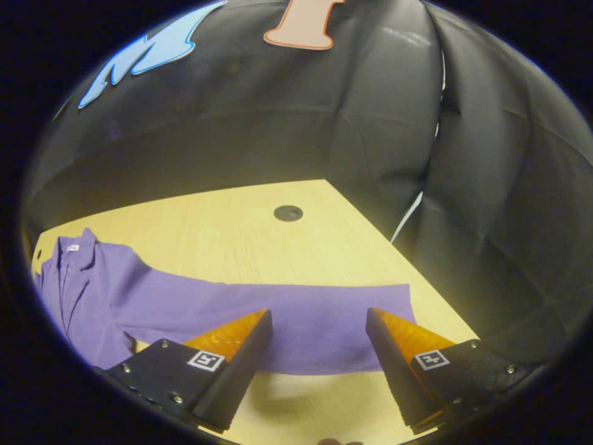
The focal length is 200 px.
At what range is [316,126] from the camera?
0.444m

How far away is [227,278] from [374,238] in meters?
0.220

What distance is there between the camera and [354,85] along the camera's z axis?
1.201 feet

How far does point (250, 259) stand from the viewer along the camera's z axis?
0.805 ft

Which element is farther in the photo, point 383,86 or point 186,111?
point 383,86

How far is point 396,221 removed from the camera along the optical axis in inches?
25.01

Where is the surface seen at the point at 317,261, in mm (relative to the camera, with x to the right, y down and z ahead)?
(27, 56, 248)

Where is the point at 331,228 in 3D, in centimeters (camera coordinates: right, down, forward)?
(5.5, 1.1, 31.2)

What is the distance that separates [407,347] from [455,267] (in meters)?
0.505

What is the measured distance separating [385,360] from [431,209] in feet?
1.739

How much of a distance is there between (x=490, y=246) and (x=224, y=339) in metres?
0.592

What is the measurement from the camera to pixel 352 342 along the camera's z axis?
15.1 centimetres

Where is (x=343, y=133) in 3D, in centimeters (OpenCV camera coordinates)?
(11.7, -26.8, 46.3)

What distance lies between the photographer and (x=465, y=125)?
313 millimetres

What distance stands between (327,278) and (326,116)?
431 mm

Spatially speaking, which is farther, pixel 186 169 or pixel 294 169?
pixel 294 169

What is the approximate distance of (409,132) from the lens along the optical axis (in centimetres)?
44.0

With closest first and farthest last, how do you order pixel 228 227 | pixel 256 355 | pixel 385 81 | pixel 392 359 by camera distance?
pixel 392 359 < pixel 256 355 < pixel 228 227 < pixel 385 81

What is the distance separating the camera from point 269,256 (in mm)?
251

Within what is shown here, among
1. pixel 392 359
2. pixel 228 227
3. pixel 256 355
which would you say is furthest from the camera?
pixel 228 227

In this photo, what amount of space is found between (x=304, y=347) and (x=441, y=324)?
0.157m

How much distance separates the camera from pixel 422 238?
0.501m

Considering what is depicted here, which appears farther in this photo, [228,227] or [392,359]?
[228,227]
